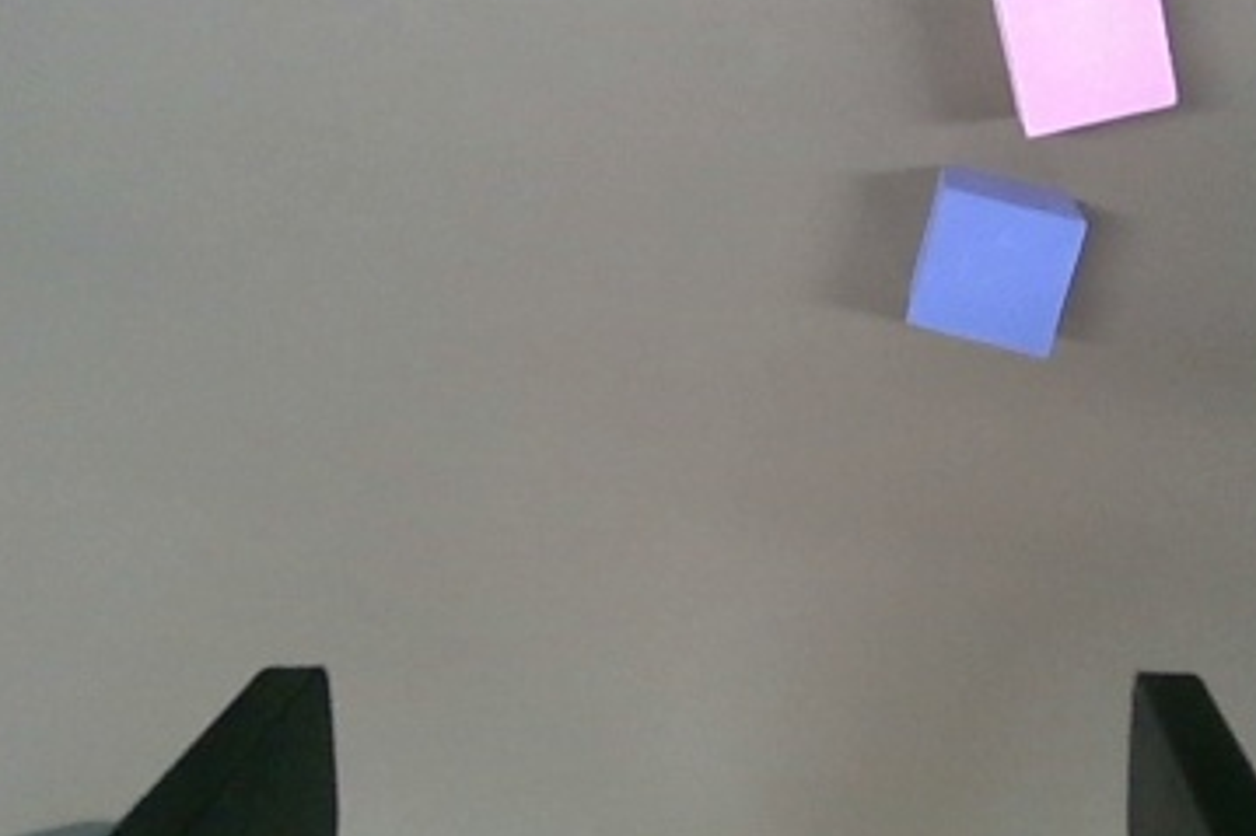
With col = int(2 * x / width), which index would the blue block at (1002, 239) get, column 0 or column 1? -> column 1
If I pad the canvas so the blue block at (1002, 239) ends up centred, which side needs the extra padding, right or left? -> right
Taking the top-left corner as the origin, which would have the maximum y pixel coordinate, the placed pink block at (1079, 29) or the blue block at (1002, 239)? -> the blue block
